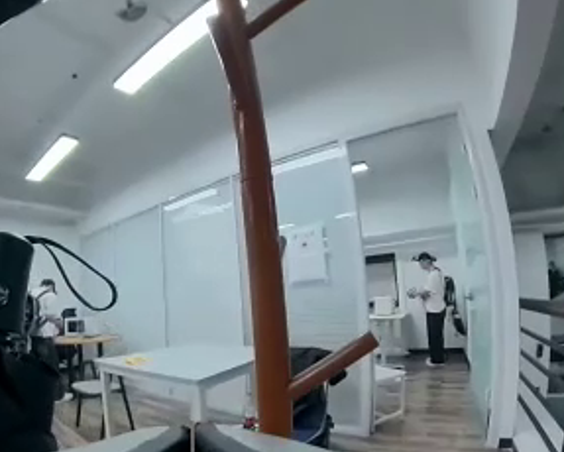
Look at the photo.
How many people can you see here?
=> There are two people in view.
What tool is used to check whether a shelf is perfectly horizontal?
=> A spirit level
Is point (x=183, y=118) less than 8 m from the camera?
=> Yes
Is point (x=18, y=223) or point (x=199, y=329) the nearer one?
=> That would be point (x=199, y=329).
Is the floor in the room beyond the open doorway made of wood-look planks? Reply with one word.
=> Yes
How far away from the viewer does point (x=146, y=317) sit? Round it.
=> It's about 3.3 m away.
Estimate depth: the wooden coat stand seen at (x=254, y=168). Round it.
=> I'd say 0.3 m.
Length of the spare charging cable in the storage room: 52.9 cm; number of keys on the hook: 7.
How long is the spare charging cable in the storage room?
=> 52.9 cm
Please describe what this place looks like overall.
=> It is a bright, office-like space with white walls, frosted glass partitions and long ceiling lights. A reddish-brown wooden post with branching pegs stands close to the camera, with a white table behind it. An open doorway on the right leads into another room.
